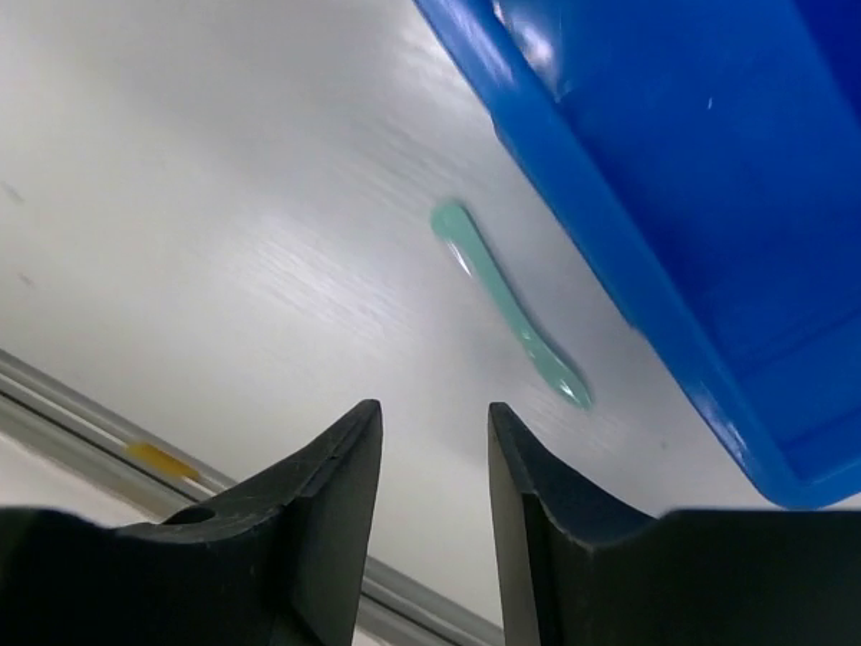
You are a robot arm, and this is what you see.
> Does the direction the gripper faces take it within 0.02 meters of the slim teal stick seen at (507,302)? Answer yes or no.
no
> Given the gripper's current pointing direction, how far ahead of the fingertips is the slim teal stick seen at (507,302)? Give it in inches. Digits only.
3.2
